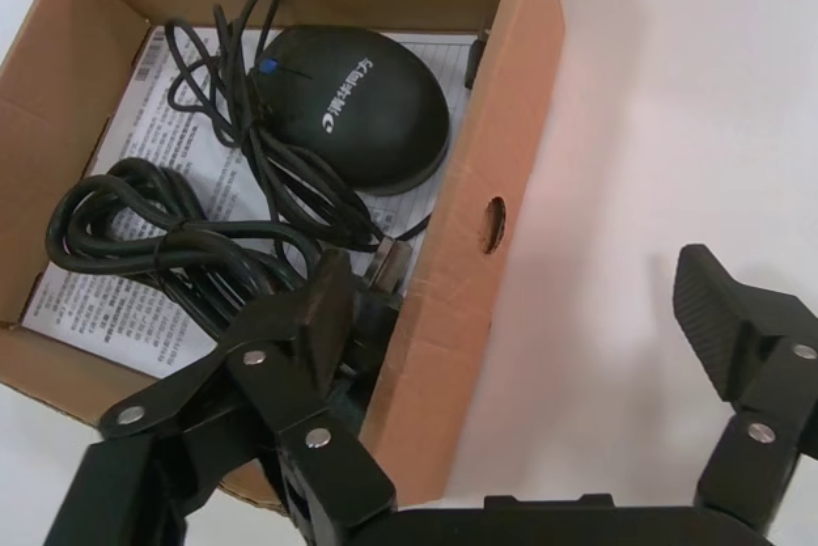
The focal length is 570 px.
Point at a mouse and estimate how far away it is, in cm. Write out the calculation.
Location: (352, 108)
Edge pixels: (319, 155), (397, 41)
Size in the image = √((397 - 319)² + (155 - 41)²) = 138 px
Actual size ≈ 5.1 cm
Distance from the camera = focal length · actual size / size in the image = 570 · 5.1 / 138 = 21.1 cm
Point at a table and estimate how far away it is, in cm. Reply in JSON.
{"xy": [816, 113], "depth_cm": 18.5}
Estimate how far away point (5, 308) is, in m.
0.263
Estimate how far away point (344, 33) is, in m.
0.216
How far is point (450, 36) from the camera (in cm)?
23.9
